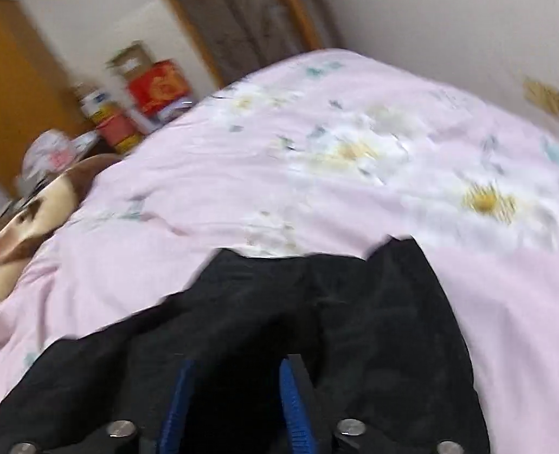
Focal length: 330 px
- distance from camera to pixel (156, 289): 42 cm
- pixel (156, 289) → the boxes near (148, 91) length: 224 cm
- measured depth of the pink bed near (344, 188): 40 cm
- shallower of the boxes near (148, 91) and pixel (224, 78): The boxes near (148, 91)
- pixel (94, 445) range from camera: 6 cm
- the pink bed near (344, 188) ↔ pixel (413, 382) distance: 26 cm
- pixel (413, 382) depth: 18 cm
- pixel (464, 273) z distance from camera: 24 cm
